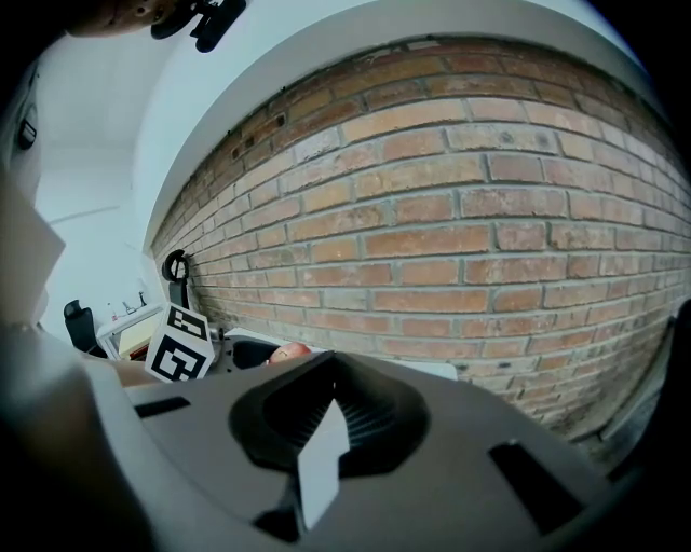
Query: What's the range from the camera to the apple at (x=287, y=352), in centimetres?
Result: Approximately 22.7 cm.
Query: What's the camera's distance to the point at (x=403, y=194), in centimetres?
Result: That's 25.5 cm.
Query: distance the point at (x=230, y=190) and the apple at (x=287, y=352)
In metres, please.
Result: I'd say 0.499 m.
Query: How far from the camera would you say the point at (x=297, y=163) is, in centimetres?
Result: I'd say 31.0 cm.
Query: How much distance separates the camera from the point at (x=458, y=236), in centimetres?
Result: It's roughly 23.9 cm from the lens.
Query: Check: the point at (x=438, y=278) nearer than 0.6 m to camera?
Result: yes
